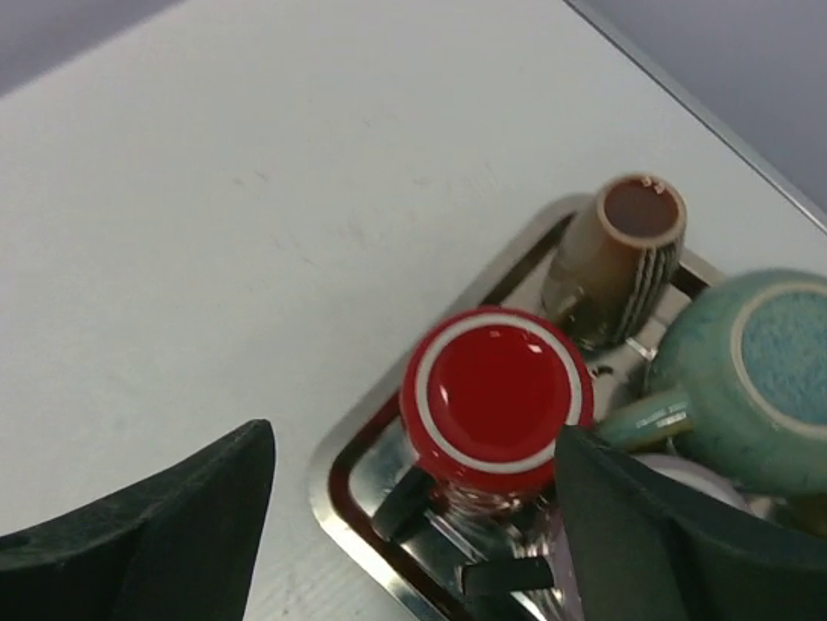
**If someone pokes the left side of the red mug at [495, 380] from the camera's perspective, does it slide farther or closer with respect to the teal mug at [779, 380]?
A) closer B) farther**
A) closer

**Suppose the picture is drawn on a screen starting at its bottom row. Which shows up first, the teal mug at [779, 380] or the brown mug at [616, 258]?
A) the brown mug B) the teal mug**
B) the teal mug

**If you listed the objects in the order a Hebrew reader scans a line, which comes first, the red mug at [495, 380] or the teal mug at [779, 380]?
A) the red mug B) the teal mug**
B) the teal mug

